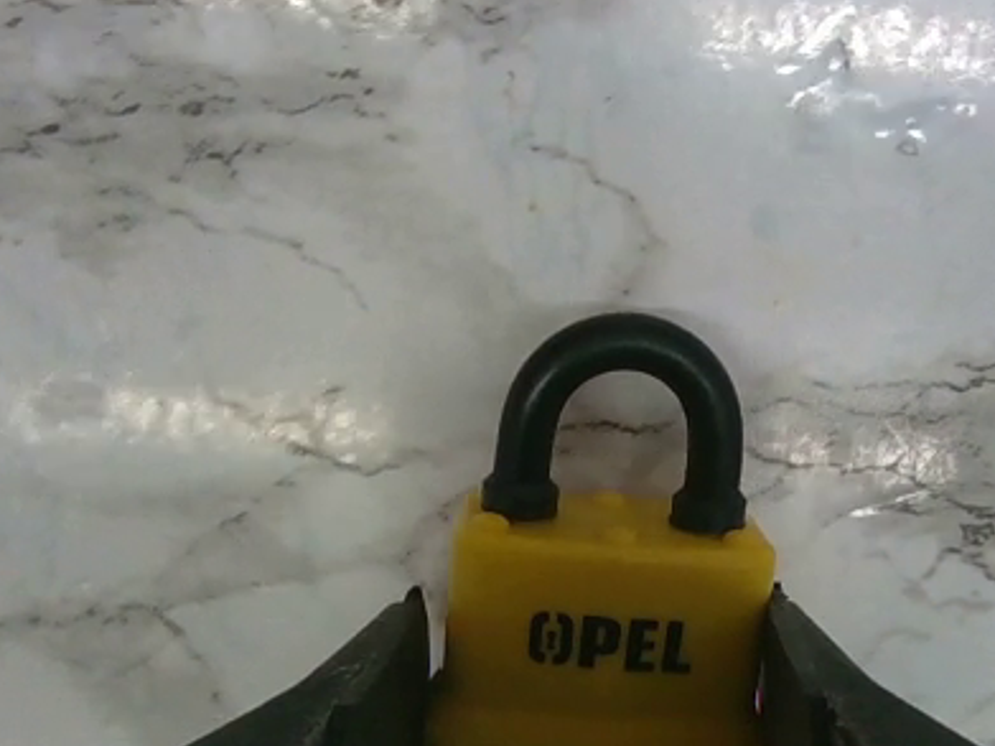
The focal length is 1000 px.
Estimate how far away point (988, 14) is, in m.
0.135
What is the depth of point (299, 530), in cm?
15.7
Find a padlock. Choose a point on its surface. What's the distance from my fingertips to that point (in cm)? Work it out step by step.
Where the fingertips would meet: at (596, 632), depth ~ 14.9 cm
Padlock: at (594, 691), depth ~ 13.6 cm
Ahead = object depth - fingertip depth = 13.6 - 14.9 = -1.3 cm
Right of the fingertips ~ 0.0 cm
Down from the fingertips ~ 0.6 cm
Distance = sqrt(ahead**2 + right**2 + down**2) = sqrt((-1.3)**2 + 0.0**2 + 0.6**2) = 1.4 cm
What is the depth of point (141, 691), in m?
0.166
